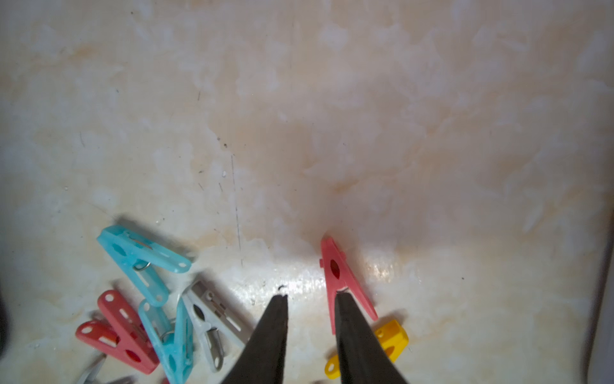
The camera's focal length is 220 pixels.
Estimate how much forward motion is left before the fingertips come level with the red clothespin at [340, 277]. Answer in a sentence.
The approach-axis offset between the TCP and the red clothespin at [340, 277] is 3.4 cm.
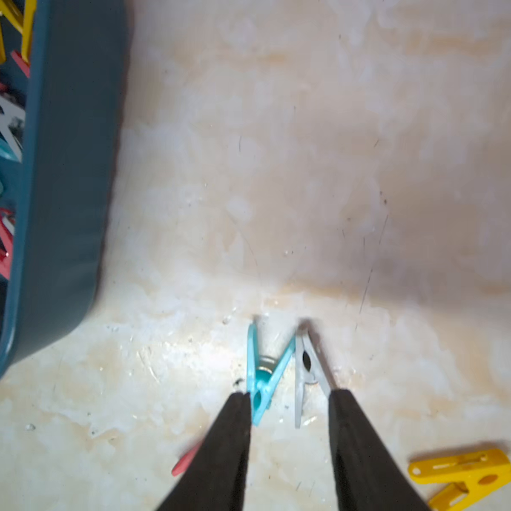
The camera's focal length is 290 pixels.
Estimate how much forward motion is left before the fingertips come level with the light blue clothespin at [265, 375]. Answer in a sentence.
The approach-axis offset between the TCP and the light blue clothespin at [265, 375] is 6.5 cm.
